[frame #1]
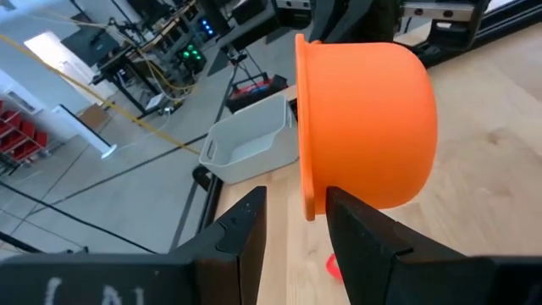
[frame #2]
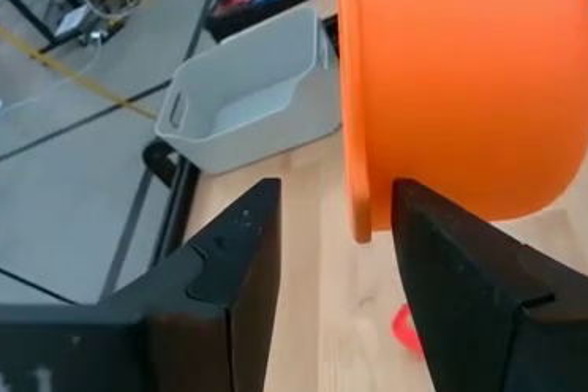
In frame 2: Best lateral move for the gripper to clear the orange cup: left.
